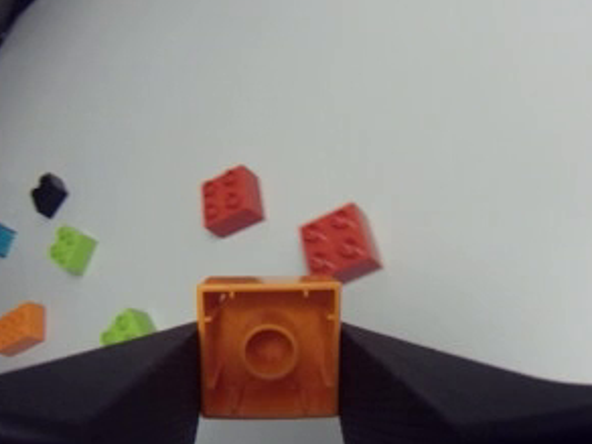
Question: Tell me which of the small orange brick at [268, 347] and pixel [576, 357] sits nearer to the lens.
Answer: The small orange brick at [268, 347].

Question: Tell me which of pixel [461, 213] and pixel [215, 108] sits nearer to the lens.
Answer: Pixel [461, 213].

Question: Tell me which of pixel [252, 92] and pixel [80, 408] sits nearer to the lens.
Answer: Pixel [80, 408].

